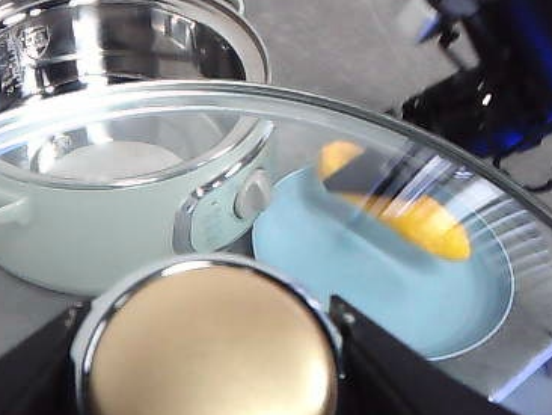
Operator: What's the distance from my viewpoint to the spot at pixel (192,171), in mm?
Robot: Estimated at 415 millimeters.
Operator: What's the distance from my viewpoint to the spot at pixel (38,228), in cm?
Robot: Roughly 42 centimeters from the viewpoint.
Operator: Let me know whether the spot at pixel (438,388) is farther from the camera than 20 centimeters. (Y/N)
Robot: N
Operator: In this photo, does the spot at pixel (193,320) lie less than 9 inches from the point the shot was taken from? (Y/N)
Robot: Y
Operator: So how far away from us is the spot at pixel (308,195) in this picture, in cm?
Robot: Roughly 58 centimeters from the viewpoint.
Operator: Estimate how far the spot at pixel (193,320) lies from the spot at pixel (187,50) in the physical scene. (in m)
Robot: They're about 0.49 meters apart.
